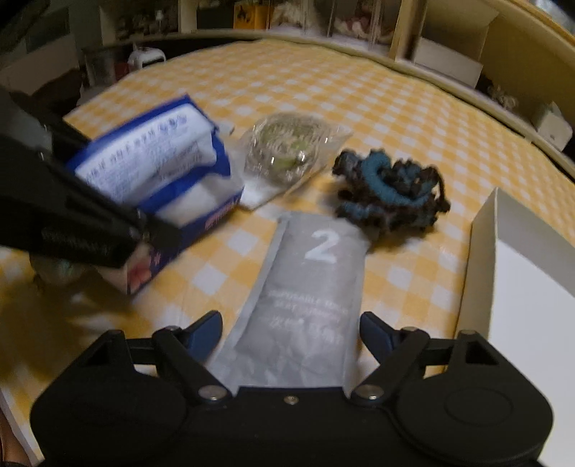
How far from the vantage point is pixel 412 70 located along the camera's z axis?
44.8 cm

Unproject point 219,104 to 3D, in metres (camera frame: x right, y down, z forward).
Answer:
(-0.099, -0.191, 0.307)

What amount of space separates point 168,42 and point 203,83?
679mm

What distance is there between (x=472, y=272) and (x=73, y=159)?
29.1cm

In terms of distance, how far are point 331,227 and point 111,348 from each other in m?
0.16

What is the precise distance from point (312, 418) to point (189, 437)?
0.085 ft

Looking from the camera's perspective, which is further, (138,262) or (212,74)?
(212,74)

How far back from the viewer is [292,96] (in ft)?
1.09

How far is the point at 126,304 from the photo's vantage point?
159 mm

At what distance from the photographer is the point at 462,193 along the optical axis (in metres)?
0.26

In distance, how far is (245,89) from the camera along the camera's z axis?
33.6 cm

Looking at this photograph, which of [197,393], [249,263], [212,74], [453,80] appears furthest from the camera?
[453,80]

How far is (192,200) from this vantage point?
165mm

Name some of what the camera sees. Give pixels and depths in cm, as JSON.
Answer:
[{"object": "pack", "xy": [154, 157], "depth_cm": 13.6}]

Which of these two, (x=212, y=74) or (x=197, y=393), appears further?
(x=212, y=74)

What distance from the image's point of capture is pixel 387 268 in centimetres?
19.8

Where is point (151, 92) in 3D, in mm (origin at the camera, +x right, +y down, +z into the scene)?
(-222, -243, 321)

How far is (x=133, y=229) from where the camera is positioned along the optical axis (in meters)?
0.10
